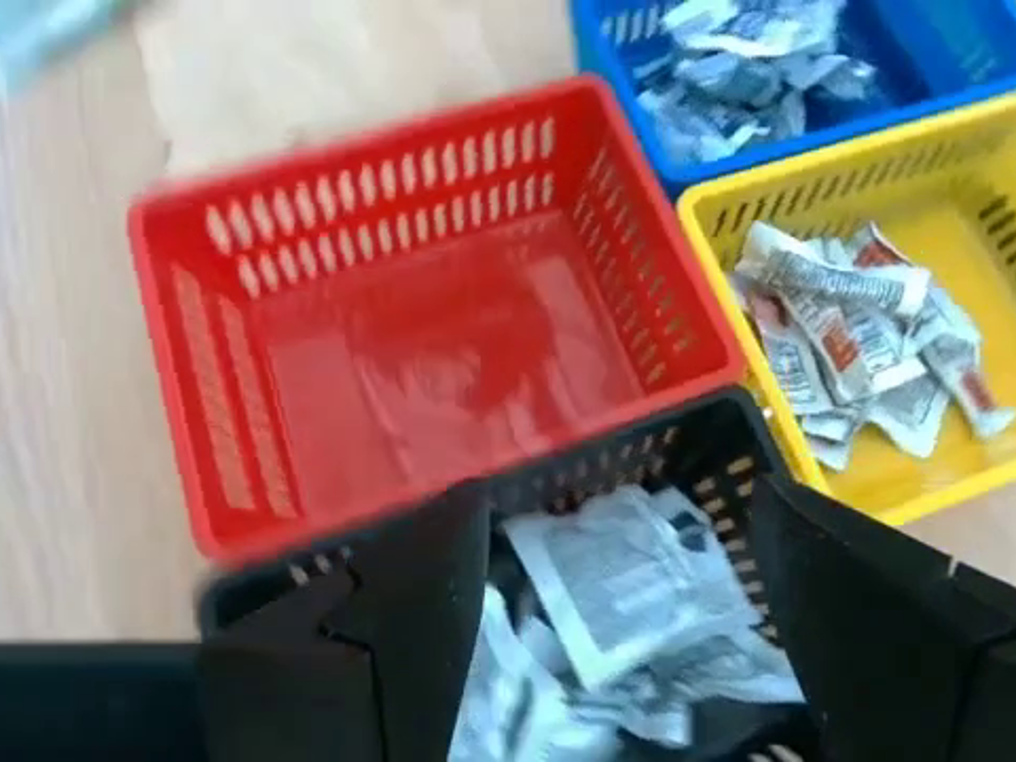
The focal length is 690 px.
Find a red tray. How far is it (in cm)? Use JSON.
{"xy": [432, 307], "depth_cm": 25.2}
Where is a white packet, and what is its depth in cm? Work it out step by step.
Position in the image: (782, 263)
Edge pixels: (743, 249), (924, 302)
Size in pixels = √((924 - 743)² + (302 - 249)²) = 189 px
Real size ≈ 6.2 cm
Distance from the camera = focal length · real size / size in pixels = 690 · 6.2 / 189 = 22.6 cm
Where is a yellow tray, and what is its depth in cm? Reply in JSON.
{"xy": [1002, 187], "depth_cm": 25.8}
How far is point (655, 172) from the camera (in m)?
0.215
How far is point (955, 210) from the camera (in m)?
0.272
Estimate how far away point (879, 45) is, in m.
0.291
